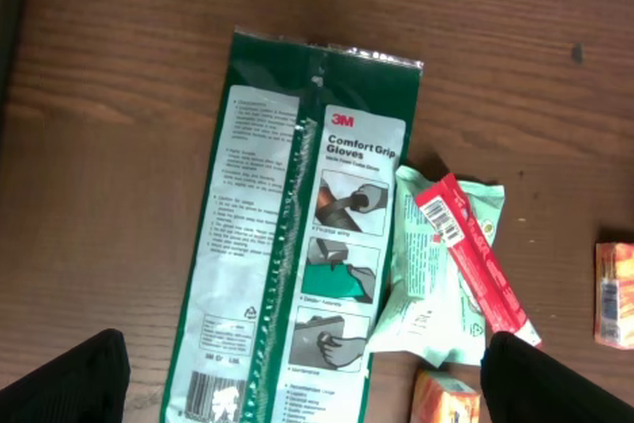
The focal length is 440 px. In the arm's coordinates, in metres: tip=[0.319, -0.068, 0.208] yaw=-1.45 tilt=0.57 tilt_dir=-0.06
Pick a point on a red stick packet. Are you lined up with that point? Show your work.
Red stick packet: pixel (444, 206)
Where the gripper would land: (265, 282)
Offset right in the picture ≈ 0.114 m
Offset up in the picture ≈ 0.052 m
Picture right, in the arm's axes = (cos(yaw), sin(yaw)) = (cos(-1.45), sin(-1.45)) = (0.121, -0.993)
Picture up, in the arm's axes = (-sin(yaw), cos(yaw)) = (0.993, 0.121)
Move = offset right · picture right + offset up · picture up = 0.114 · (0.121, -0.993) + 0.052 · (0.993, 0.121) = (0.065, -0.107) m
Goal = tip + move = (0.319, -0.068) + (0.065, -0.107) = (0.384, -0.175) m
Length of the move = √(0.065² + (-0.107)²) = 0.125 m
Lined up (within 0.02 m)? 0.125 ≥ 0.02, so no
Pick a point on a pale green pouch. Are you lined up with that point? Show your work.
Pale green pouch: pixel (431, 320)
Where the gripper would land: (265, 282)
Offset right in the picture ≈ 0.108 m
Offset up in the picture ≈ -0.023 m
Picture right, in the arm's axes = (cos(yaw), sin(yaw)) = (cos(-1.45), sin(-1.45)) = (0.121, -0.993)
Picture up, in the arm's axes = (-sin(yaw), cos(yaw)) = (0.993, 0.121)
Move = offset right · picture right + offset up · picture up = 0.108 · (0.121, -0.993) + (-0.023) · (0.993, 0.121) = (-0.010, -0.110) m
Goal = tip + move = (0.319, -0.068) + (-0.010, -0.110) = (0.309, -0.178) m
Length of the move = √((-0.010)² + (-0.110)²) = 0.110 m
Lined up (within 0.02 m)? 0.110 ≥ 0.02, so no
